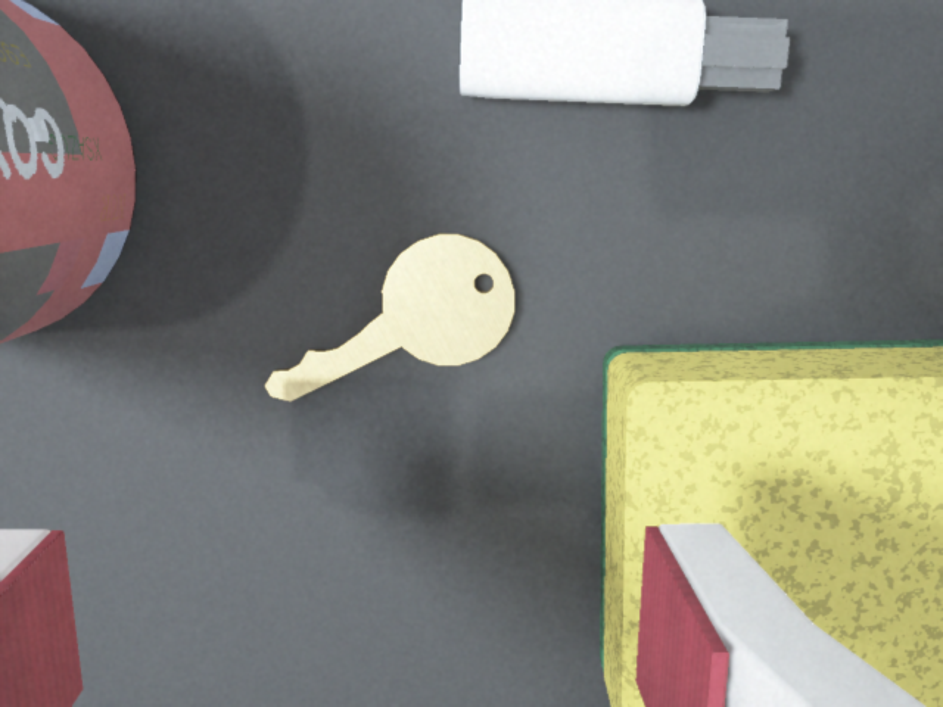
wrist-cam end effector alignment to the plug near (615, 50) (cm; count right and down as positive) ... (4.0, -7.1)
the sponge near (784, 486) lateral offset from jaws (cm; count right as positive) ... 6.7
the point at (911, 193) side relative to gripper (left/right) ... right
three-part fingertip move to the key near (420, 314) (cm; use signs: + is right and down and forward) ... (0.6, -2.3, 6.9)
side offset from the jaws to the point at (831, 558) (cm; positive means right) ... 7.6
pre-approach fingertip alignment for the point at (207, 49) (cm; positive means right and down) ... (-3.3, -7.2)
